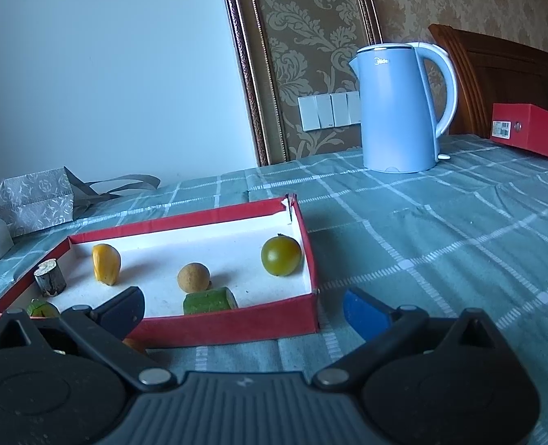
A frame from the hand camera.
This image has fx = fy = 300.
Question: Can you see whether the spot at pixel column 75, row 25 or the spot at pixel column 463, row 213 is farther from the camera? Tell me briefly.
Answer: Looks like the spot at pixel column 75, row 25.

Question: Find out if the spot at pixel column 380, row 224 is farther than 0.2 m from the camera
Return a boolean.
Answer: true

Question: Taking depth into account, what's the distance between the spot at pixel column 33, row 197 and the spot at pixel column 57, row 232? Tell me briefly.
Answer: Approximately 0.11 m.

